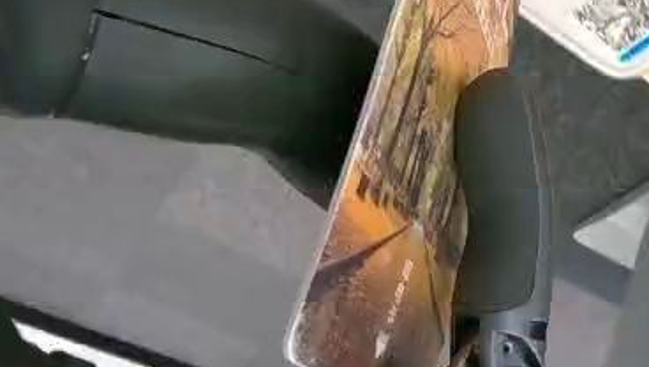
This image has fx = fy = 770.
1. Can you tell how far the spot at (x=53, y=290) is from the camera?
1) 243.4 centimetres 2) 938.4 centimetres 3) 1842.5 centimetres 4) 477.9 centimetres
1
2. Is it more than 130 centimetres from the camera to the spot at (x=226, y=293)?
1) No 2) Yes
2
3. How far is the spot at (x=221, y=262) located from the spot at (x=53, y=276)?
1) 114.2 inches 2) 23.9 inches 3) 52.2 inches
2
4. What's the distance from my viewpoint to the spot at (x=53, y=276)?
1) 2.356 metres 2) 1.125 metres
1
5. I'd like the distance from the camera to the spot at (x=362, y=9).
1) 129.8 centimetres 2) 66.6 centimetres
1
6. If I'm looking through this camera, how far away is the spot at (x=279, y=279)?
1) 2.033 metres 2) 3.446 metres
1
